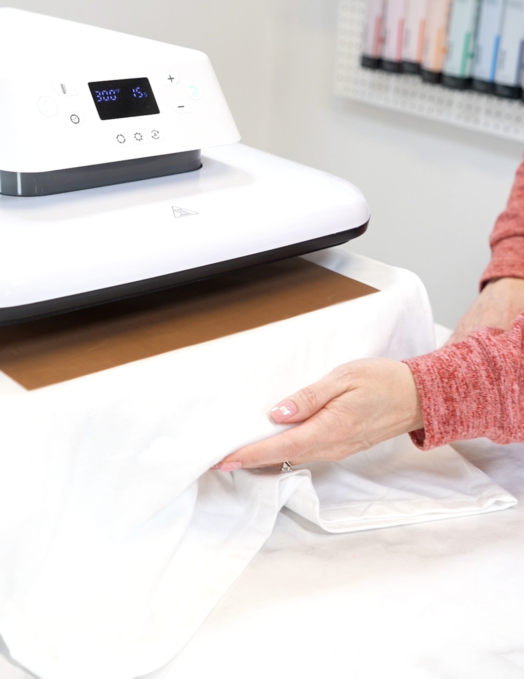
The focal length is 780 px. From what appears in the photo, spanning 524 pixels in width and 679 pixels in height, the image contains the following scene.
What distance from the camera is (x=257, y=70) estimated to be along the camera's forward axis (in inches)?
94.7

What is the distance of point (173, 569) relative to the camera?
2.16ft

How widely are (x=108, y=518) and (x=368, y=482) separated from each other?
28 cm

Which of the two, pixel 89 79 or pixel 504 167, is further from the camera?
pixel 504 167

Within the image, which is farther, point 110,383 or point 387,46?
point 387,46

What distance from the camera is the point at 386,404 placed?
2.38 ft

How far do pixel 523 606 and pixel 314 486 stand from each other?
220mm

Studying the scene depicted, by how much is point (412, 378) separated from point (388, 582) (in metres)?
0.19

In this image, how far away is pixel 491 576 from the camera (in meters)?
0.68

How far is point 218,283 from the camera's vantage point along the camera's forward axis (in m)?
0.79

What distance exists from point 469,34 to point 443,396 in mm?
1291

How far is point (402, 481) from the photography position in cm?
80

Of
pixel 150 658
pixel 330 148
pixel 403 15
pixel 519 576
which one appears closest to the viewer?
pixel 150 658

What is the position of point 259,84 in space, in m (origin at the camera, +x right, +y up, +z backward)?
(-0.01, 0.79, -2.43)

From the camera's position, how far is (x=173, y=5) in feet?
6.85

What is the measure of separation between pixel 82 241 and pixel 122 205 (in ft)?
0.29

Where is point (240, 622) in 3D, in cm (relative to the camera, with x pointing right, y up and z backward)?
(-2, -22, -62)

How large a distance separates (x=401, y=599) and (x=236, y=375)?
23cm

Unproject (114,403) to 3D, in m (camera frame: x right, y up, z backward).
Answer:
(-0.11, -0.05, -0.60)

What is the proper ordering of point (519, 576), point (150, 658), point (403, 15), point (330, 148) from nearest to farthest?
point (150, 658), point (519, 576), point (403, 15), point (330, 148)

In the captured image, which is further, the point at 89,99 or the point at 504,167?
the point at 504,167

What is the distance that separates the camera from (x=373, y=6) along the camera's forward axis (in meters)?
1.95

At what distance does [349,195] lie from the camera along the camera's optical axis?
0.81 m
